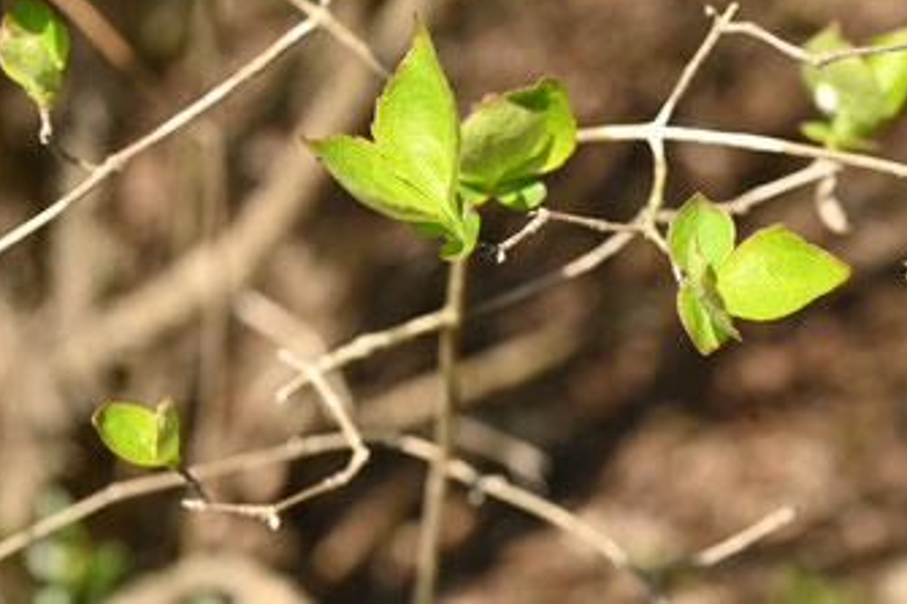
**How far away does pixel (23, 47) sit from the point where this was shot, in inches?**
about 12 inches

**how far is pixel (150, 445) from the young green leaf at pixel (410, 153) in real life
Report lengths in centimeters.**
about 7 centimeters

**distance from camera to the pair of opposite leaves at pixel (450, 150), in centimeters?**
about 27 centimeters

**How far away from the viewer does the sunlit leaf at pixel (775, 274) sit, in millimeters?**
about 275 millimeters

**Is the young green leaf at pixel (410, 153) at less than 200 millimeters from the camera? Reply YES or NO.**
NO

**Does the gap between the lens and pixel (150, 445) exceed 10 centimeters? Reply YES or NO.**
YES

